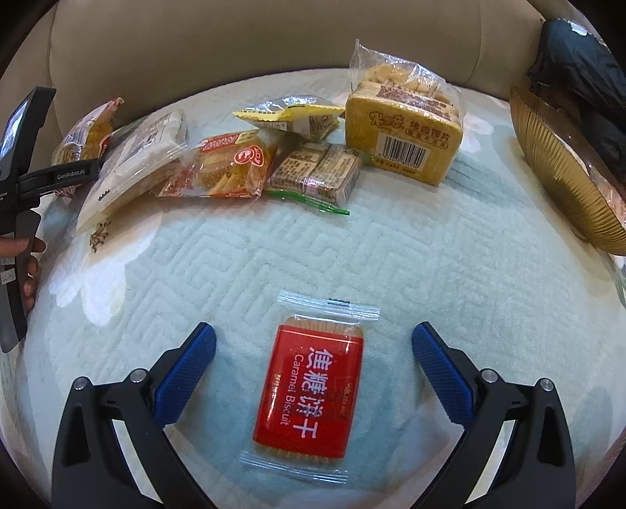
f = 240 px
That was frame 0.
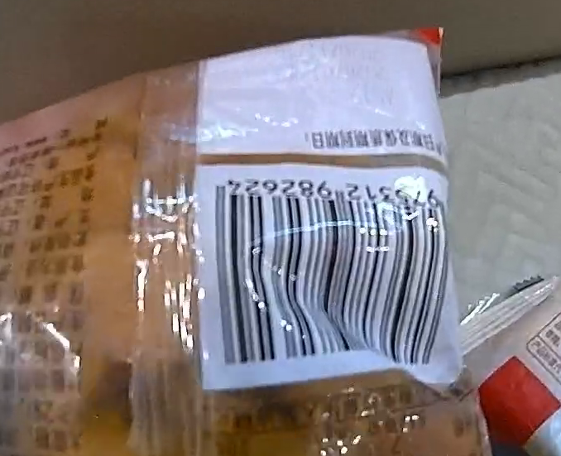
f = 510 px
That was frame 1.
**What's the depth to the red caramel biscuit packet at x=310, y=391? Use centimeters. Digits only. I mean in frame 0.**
8

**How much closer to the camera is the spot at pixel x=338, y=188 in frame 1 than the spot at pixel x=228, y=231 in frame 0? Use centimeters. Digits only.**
6

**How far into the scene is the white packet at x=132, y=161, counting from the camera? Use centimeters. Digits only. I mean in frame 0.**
12

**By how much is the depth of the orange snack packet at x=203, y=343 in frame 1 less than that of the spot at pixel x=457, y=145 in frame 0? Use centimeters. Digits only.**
6

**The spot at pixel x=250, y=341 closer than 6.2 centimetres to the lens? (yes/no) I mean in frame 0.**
no

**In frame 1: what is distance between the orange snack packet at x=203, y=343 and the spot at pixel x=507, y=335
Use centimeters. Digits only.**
8

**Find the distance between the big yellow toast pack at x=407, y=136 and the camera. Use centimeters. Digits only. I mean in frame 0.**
13

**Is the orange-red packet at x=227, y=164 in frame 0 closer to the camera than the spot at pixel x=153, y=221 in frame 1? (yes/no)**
no

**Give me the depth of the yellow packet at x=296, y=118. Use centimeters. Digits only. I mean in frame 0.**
13

